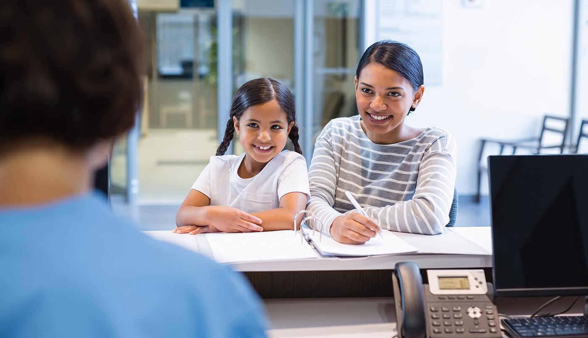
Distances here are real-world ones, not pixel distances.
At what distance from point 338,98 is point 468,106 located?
134cm

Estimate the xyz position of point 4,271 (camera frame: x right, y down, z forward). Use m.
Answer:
(-0.21, 0.07, 0.42)

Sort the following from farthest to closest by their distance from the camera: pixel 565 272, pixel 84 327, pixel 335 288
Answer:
pixel 335 288, pixel 565 272, pixel 84 327

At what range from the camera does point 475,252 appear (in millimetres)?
1396

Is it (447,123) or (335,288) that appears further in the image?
(447,123)

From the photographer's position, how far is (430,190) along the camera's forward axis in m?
1.71

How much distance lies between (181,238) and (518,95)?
5.37 meters

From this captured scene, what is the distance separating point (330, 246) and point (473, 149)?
5.05 metres

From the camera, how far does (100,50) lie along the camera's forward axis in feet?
1.51

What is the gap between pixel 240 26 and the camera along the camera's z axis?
5844 mm

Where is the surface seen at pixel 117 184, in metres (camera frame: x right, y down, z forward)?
(-1.84, 0.16, 6.08)

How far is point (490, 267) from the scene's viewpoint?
1504 millimetres

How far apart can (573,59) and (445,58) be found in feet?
4.60

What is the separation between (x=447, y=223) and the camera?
5.93 feet

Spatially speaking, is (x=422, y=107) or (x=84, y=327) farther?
(x=422, y=107)

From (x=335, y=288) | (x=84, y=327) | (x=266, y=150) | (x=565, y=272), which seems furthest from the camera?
(x=266, y=150)

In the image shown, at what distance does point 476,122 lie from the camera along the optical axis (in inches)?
239

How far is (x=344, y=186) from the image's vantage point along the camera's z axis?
1945mm

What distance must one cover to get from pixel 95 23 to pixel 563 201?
1.15m

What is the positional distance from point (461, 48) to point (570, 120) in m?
1.36

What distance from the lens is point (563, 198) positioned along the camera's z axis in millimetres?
1301

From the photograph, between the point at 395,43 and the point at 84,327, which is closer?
the point at 84,327

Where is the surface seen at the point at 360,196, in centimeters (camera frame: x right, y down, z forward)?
(22, 9, 191)
